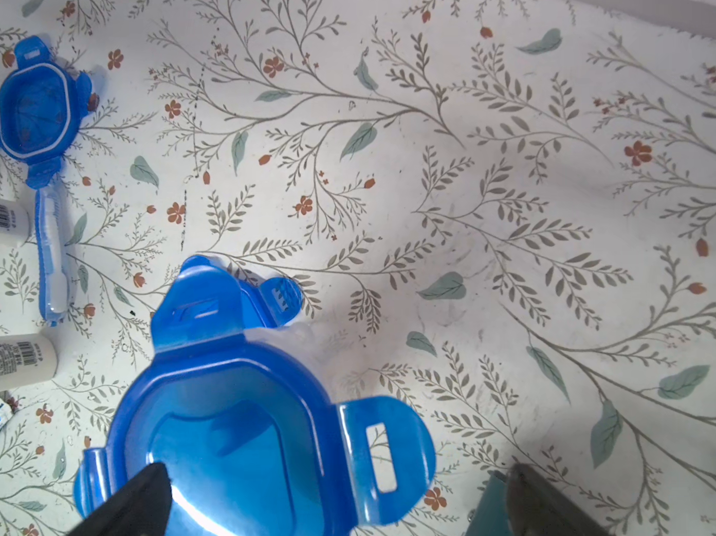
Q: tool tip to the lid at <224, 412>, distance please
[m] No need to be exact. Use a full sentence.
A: The gap from the gripper tips to the lid at <224, 412> is around 0.04 m.
